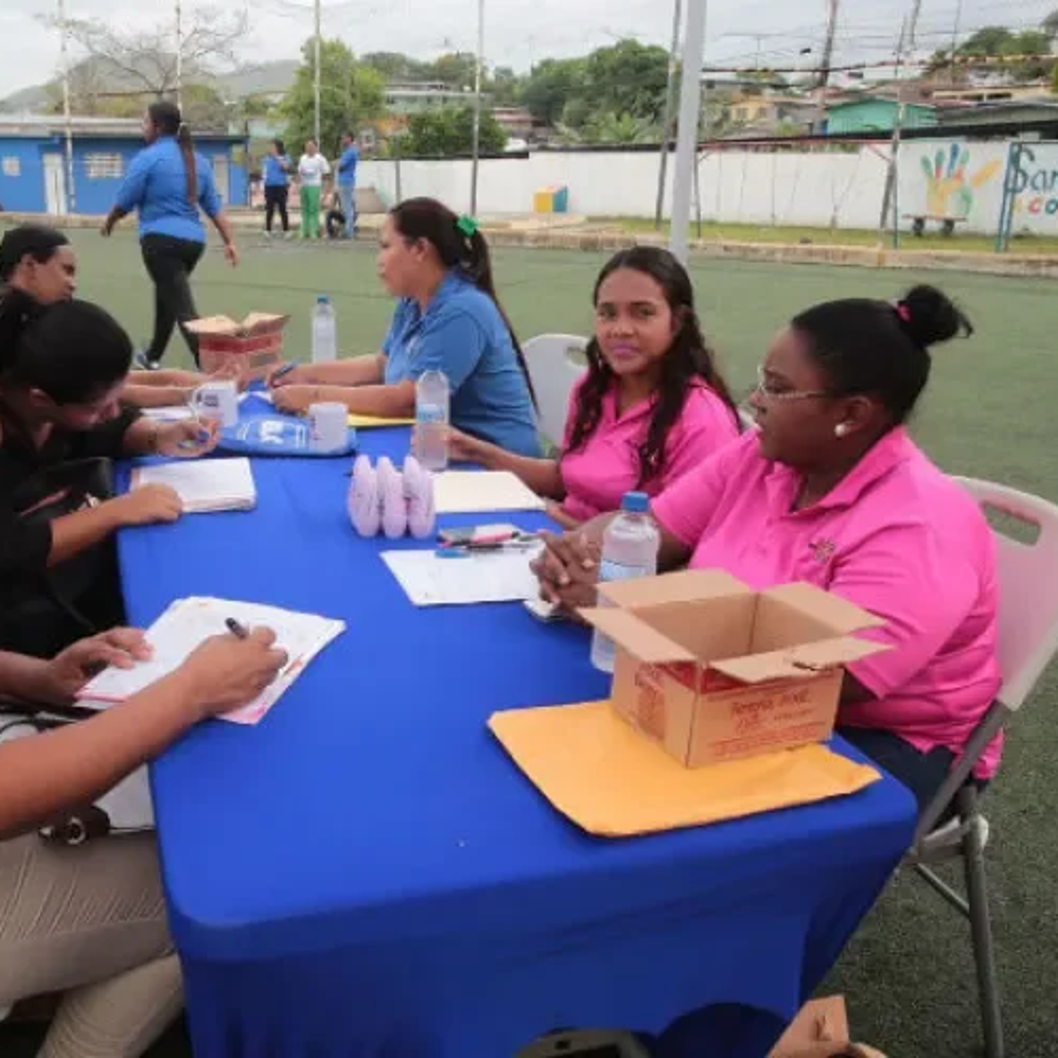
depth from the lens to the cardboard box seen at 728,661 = 4.3 feet
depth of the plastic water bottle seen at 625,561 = 5.7 feet
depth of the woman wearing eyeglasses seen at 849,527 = 5.5 feet
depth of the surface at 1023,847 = 7.5 feet
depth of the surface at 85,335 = 7.0 feet
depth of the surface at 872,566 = 5.3 feet
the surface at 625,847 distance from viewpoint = 4.0 feet
